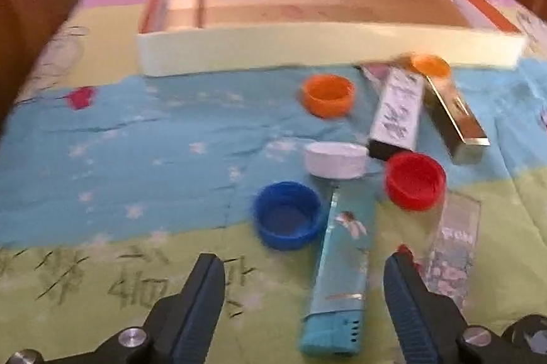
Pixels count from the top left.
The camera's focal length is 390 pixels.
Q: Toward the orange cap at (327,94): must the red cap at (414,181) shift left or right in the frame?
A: Left.
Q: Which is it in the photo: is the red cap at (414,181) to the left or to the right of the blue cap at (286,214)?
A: Right.
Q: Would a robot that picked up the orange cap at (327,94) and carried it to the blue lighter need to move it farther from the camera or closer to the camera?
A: Closer.
